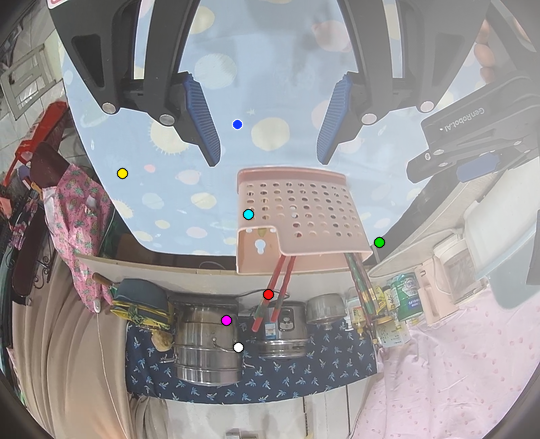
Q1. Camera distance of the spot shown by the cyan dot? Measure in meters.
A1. 0.272 m

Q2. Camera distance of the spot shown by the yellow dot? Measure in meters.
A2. 0.290 m

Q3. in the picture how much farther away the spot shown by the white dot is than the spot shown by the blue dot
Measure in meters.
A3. 0.424 m

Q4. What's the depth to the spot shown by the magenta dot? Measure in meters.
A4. 0.723 m

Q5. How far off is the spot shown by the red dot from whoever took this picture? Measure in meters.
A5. 0.257 m

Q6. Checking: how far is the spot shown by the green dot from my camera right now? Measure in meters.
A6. 0.680 m

